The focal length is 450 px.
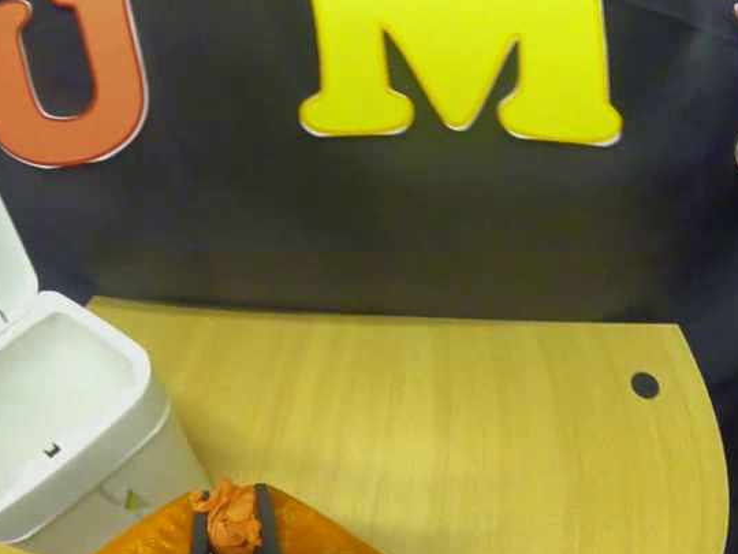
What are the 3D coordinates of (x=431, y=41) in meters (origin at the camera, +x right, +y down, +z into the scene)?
(0.083, -0.267, 0.388)

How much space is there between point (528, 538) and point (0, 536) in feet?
1.66

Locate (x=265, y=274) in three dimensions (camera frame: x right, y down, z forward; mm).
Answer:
(-150, -5, 627)

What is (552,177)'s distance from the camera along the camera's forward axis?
48.4cm

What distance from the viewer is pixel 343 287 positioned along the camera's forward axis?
0.64m

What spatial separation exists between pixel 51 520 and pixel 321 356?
47.0 cm

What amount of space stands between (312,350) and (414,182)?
314mm

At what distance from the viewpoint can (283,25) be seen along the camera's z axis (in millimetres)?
379

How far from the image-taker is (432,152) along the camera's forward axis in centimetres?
47.4

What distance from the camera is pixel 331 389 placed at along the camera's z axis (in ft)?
1.90

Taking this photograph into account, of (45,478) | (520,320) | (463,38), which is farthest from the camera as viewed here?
(520,320)

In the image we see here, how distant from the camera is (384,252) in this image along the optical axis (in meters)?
0.58

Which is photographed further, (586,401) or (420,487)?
(586,401)

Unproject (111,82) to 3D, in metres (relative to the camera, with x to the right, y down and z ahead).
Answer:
(-0.285, -0.274, 0.409)

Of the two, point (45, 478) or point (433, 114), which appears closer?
point (45, 478)

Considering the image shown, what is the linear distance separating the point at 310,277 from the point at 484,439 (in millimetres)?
350

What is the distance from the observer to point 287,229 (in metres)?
0.56

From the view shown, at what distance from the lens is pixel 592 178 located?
47.8 centimetres

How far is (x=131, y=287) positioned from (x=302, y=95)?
18.66 inches

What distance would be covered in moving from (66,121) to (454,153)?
48.6cm

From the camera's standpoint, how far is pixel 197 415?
0.53 meters

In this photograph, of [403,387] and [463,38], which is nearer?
[463,38]

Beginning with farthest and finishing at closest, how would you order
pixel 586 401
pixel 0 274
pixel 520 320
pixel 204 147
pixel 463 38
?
pixel 520 320
pixel 586 401
pixel 204 147
pixel 463 38
pixel 0 274
